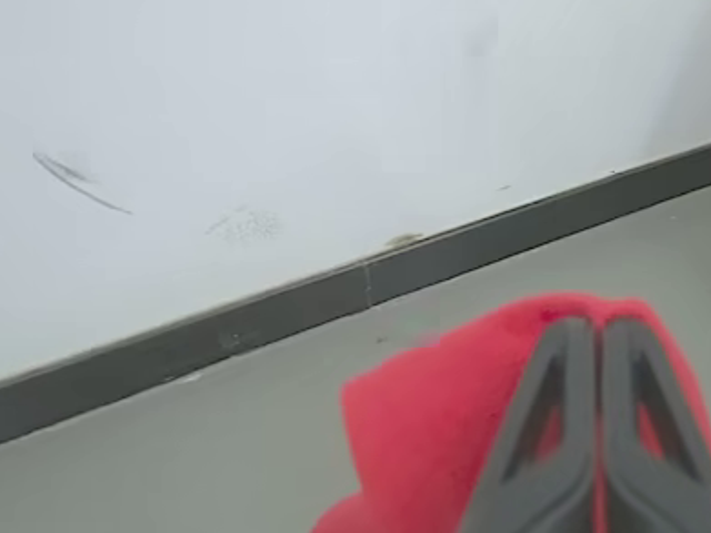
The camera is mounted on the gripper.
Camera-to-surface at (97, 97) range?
The surface at (97, 97) is at a depth of 21.4 in.
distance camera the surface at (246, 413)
Looking through the camera, the surface at (246, 413) is about 25.6 in away.
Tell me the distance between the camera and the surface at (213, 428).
The camera is separated from the surface at (213, 428) by 25.4 in.
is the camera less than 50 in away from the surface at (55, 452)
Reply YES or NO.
YES
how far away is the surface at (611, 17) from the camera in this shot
From the viewpoint of this photo, the surface at (611, 17) is 24.4 in away.
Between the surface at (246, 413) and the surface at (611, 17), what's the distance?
The surface at (611, 17) lies at a distance from the surface at (246, 413) of about 14.8 in.
